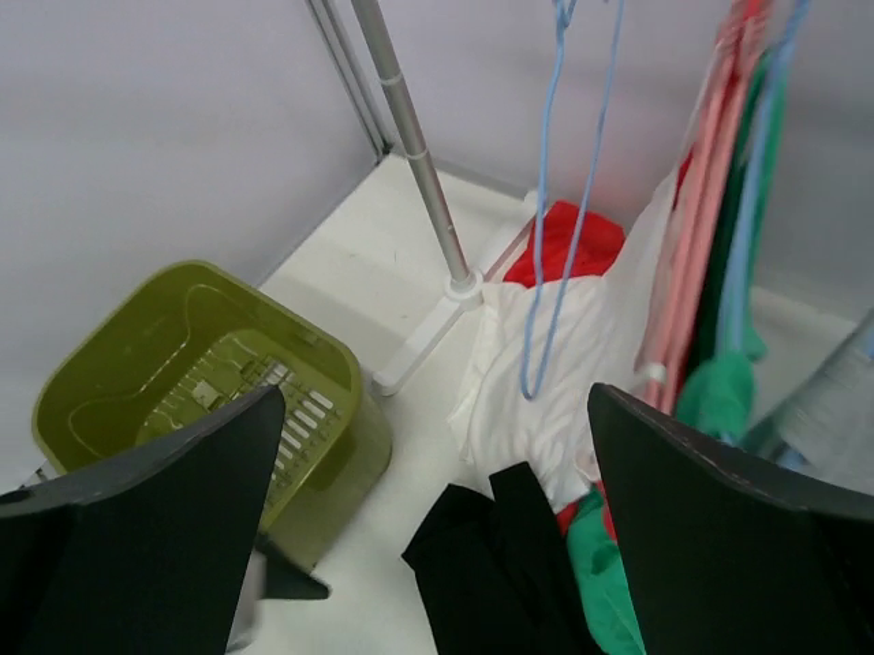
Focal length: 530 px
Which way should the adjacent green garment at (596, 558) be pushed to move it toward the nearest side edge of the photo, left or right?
right
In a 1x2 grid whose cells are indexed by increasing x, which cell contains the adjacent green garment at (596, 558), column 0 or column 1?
column 1
